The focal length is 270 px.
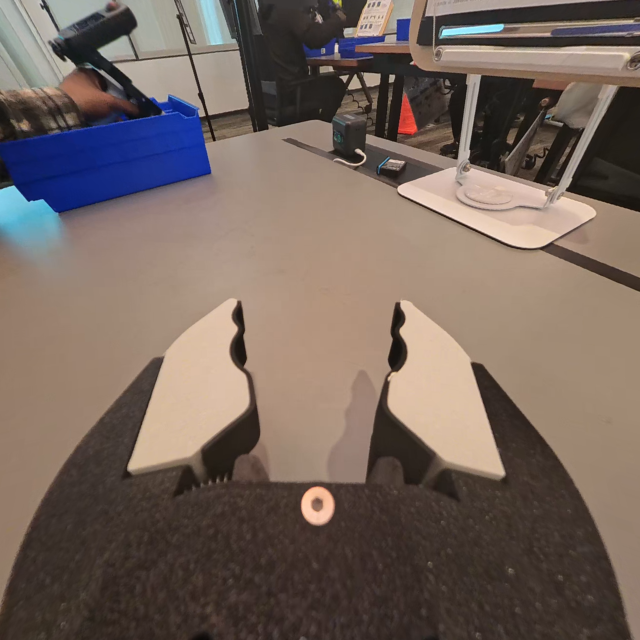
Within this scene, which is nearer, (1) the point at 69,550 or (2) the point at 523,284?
(1) the point at 69,550

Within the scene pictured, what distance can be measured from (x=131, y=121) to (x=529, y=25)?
51.5 cm

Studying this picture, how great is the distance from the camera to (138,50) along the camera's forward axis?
356.3 cm

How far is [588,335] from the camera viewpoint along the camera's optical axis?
0.739ft

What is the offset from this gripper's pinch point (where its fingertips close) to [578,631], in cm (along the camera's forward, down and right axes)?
(-10.5, 5.4, 3.7)

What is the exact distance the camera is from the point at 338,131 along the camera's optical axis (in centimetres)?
54.4

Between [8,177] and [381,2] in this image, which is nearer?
[8,177]

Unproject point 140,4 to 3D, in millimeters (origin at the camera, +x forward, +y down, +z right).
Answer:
(3360, -3944, -2246)

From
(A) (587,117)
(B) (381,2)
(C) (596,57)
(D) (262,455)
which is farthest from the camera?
(B) (381,2)

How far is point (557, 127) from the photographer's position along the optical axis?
9.808 ft

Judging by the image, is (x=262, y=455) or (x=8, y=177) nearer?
(x=262, y=455)

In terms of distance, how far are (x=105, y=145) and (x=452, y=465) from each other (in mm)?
589

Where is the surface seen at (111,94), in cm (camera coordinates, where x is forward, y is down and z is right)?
(46.3, -39.0, -36.0)

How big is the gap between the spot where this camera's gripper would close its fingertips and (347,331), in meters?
0.104

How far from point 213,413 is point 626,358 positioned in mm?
300

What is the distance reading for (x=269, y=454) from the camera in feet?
0.575

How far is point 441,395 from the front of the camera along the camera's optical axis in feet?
0.251

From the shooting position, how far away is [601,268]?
281 millimetres

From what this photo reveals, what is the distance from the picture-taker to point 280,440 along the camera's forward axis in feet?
0.593

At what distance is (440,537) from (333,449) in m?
0.139

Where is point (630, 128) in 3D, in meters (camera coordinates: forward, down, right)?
(0.741, -0.530, 0.857)

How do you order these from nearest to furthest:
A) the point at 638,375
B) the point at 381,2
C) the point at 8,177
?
the point at 638,375, the point at 8,177, the point at 381,2

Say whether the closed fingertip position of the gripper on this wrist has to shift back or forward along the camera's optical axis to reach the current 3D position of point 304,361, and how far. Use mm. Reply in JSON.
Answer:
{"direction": "forward", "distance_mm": 79}

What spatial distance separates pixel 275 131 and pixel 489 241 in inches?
25.64

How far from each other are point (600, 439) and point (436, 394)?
0.596 ft

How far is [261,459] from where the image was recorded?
17.4 cm

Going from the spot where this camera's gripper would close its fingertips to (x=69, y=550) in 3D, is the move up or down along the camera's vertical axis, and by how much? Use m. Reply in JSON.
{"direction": "down", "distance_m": 0.049}
